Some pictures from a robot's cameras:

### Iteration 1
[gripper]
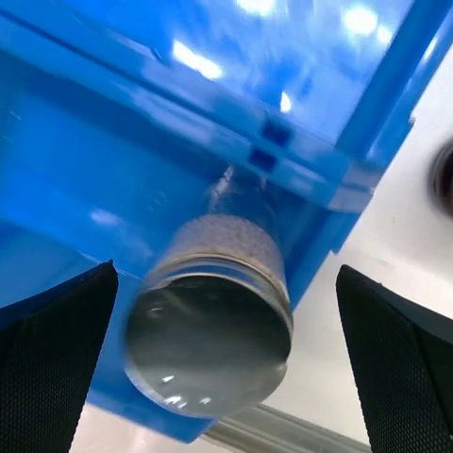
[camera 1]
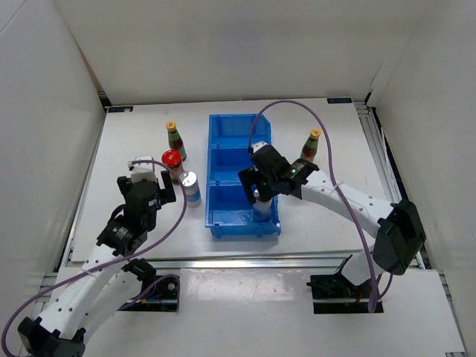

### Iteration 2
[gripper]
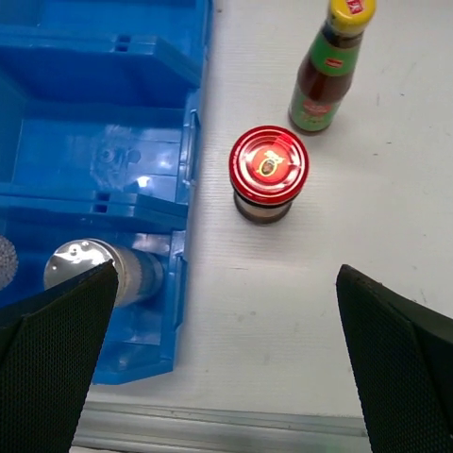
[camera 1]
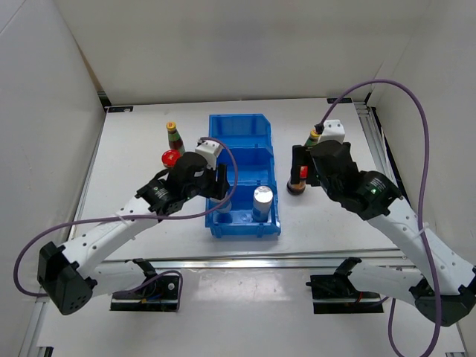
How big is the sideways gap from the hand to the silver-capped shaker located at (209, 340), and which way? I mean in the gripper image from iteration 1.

Laterally, the silver-capped shaker located at (209, 340) lies away from the gripper tips by 0.003 m left.

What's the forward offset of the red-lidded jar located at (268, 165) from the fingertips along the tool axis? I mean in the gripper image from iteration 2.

In the gripper's forward direction, the gap from the tips to the red-lidded jar located at (268, 165) measures 0.149 m.

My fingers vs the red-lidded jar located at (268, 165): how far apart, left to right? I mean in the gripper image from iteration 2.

The left-right offset of the red-lidded jar located at (268, 165) with respect to the end effector is 0.027 m right.

